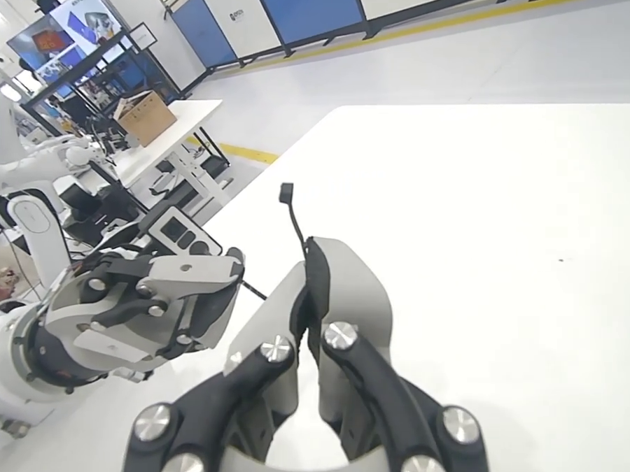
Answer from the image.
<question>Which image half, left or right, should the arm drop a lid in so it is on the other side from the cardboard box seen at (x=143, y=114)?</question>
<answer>right</answer>
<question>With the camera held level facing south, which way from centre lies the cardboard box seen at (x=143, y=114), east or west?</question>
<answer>east</answer>
